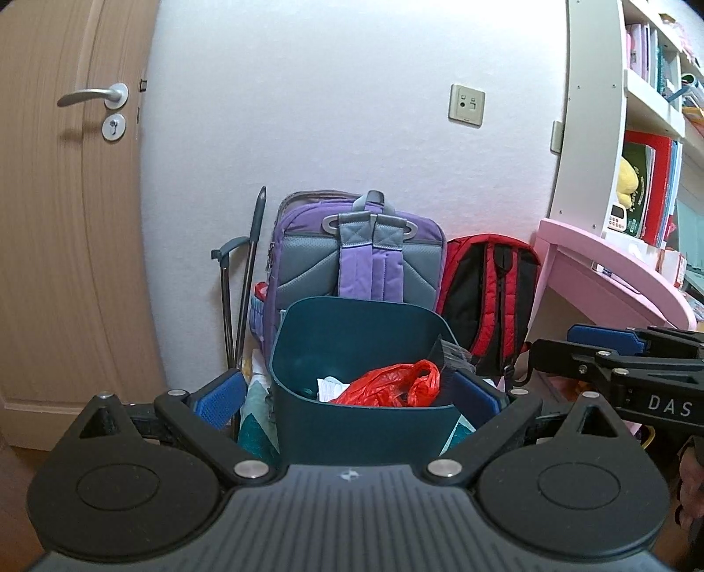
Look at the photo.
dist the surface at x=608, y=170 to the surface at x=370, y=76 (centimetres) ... 54
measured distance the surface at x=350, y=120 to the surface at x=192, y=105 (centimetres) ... 34
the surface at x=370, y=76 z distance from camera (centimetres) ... 57
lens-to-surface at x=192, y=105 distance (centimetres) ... 55
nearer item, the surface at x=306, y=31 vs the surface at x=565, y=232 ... surface at x=306, y=31
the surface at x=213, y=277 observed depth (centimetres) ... 72
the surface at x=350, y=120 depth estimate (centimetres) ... 61
